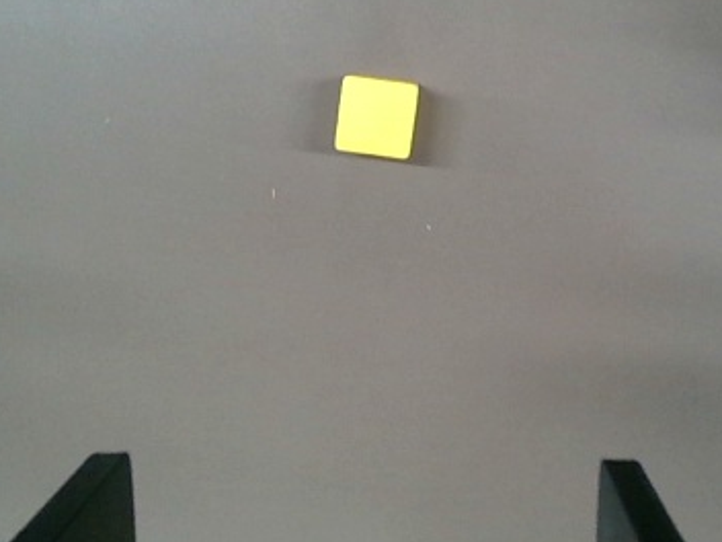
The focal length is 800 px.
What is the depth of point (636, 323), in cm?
59.1
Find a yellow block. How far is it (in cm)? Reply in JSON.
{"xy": [376, 109], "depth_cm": 51.5}
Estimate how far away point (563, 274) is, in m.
0.587
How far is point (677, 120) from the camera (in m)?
0.567
